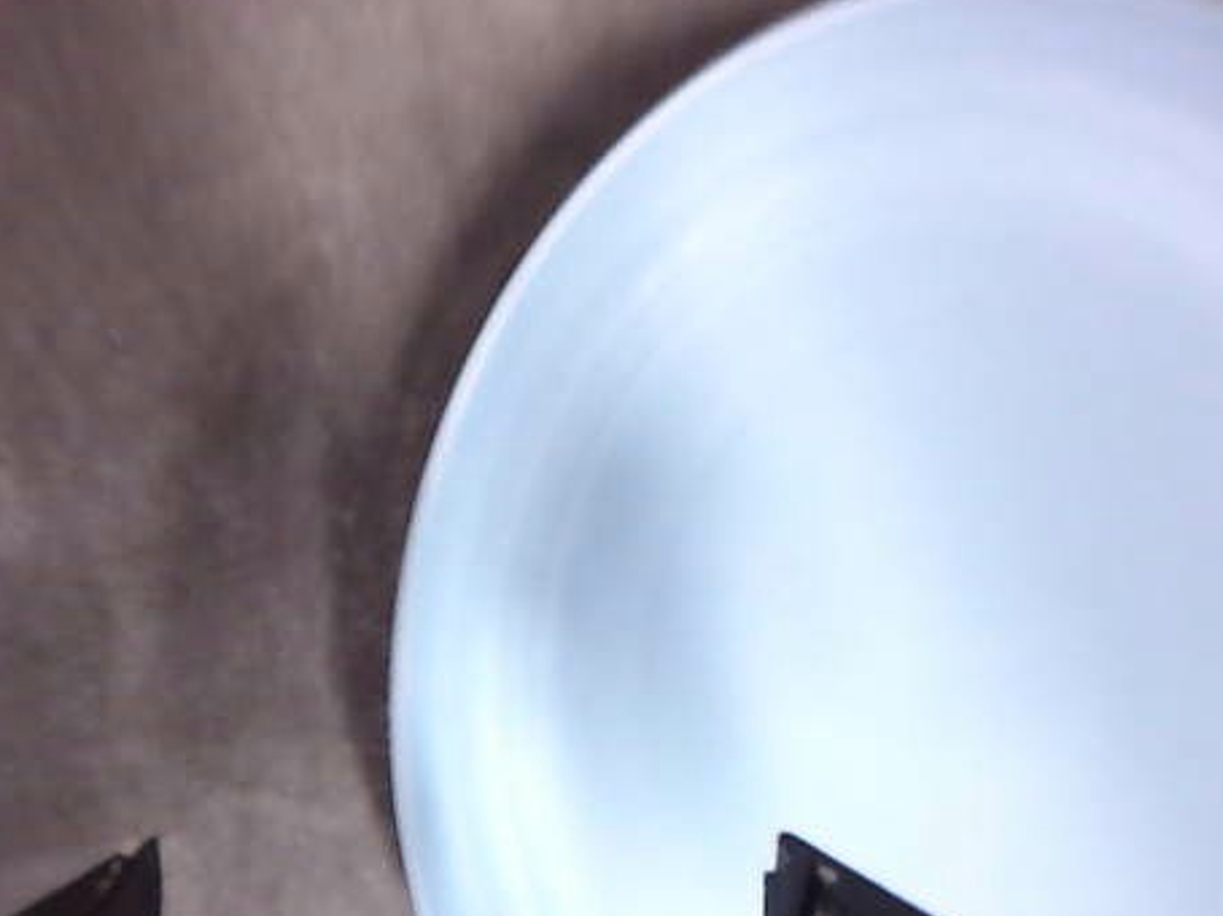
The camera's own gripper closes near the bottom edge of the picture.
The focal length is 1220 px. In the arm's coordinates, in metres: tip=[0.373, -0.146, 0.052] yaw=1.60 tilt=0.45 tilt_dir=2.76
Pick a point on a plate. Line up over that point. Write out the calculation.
Plate: pixel (860, 515)
Spot straight below the gripper: (434, 856)
Gap right in the picture ≈ 0.066 m
Gap up in the picture ≈ 0.047 m
Picture right, in the arm's axes = (cos(yaw), sin(yaw)) = (cos(1.60), sin(1.60)) = (-0.029, 1.000)
Picture up, in the arm's axes = (-sin(yaw), cos(yaw)) = (-1.000, -0.029)
Move = gap right × picture right + gap up × picture up = 0.066 × (-0.029, 1.000) + 0.047 × (-1.000, -0.029) = (-0.049, 0.065) m
New position = tip + move = (0.373, -0.146) + (-0.049, 0.065) = (0.324, -0.081) m
Length of the move = √((-0.049)² + 0.065²) = 0.081 m
Lined up already (within 0.02 m)? 0.081 ≥ 0.02, so no
